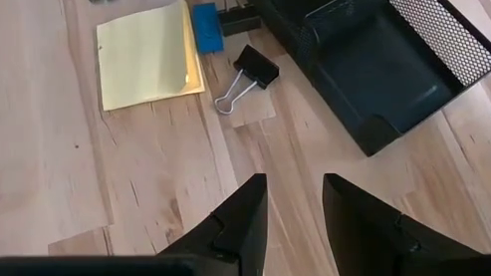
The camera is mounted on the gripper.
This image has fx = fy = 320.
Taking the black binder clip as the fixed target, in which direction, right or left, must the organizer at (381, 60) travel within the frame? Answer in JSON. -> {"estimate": "left"}
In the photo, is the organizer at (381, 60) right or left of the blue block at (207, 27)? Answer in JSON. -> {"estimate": "right"}
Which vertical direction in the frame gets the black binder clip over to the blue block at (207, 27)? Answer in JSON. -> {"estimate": "up"}
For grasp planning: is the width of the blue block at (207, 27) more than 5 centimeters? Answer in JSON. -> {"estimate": false}
